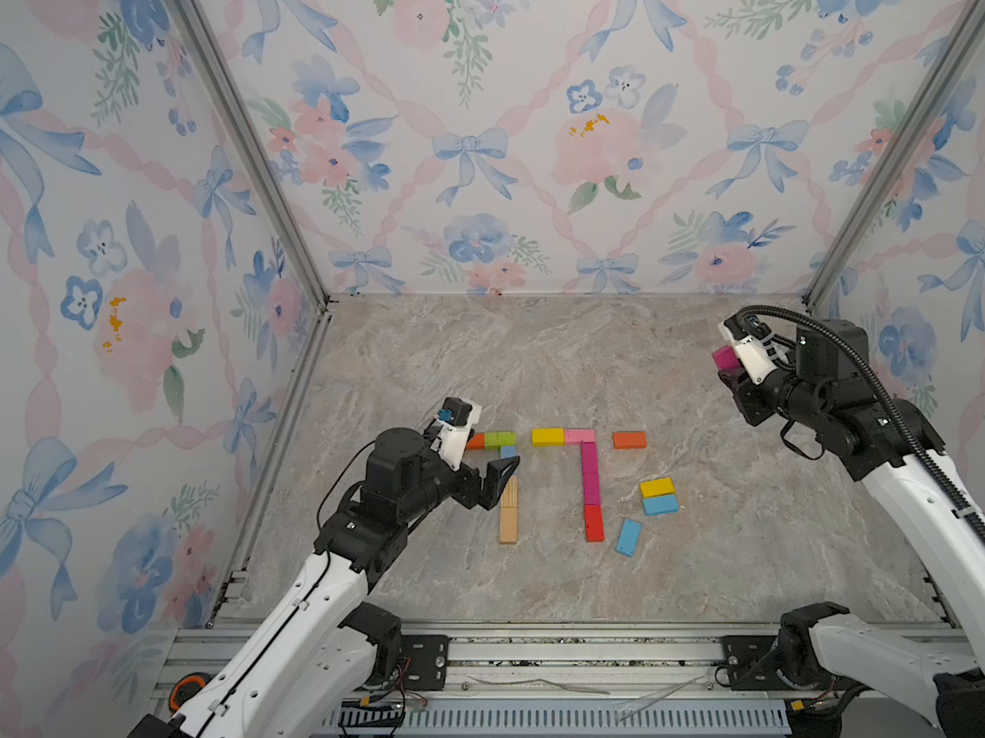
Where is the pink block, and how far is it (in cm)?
(573, 436), 99.1 cm
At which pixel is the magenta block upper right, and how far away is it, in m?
(591, 480), 0.944 m
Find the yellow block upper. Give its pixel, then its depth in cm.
(540, 436), 98.7 cm
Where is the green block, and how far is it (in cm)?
(493, 440), 98.3 cm
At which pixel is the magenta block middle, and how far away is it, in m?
(589, 459), 0.970 m
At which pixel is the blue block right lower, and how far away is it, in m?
(654, 506), 0.912 m
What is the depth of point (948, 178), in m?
0.876
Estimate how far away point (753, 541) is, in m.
0.880
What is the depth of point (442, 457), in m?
0.705
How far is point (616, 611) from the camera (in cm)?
80.8
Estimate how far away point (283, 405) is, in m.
1.101
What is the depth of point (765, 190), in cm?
105.7
